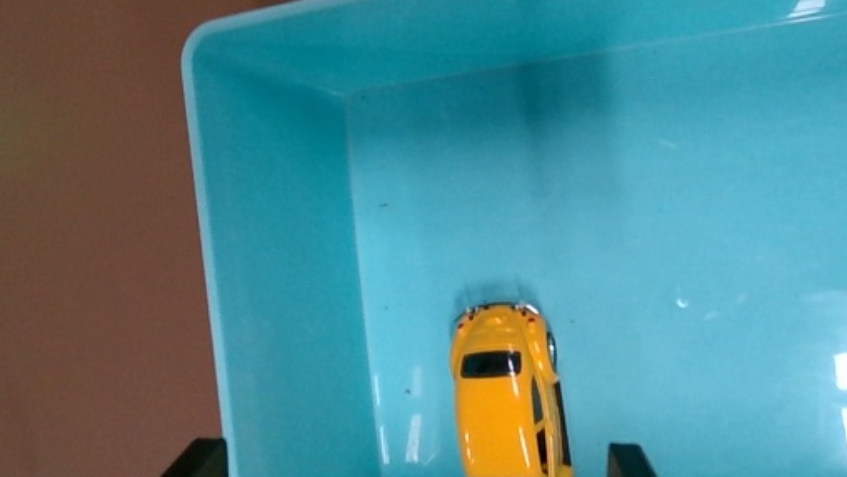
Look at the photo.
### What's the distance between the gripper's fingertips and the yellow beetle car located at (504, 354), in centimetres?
It measures 11.1cm.

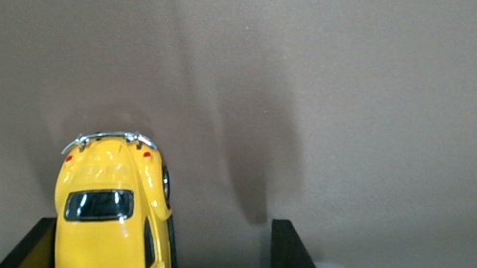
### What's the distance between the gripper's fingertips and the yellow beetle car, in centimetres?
It measures 3.6cm.

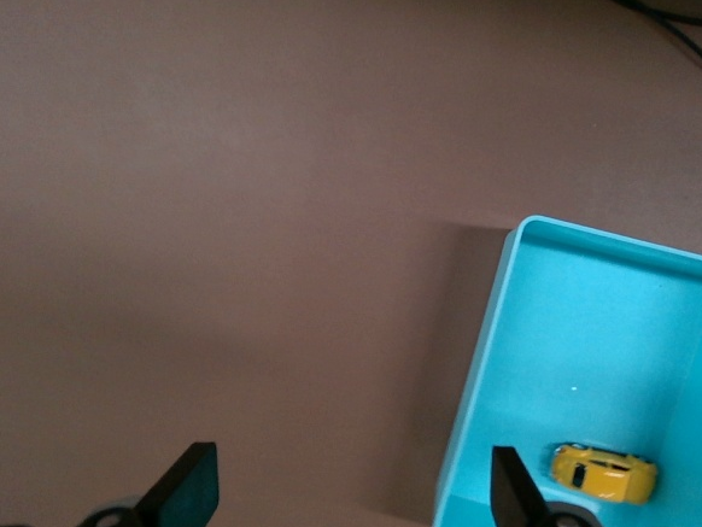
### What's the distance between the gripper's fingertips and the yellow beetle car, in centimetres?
It measures 40.9cm.

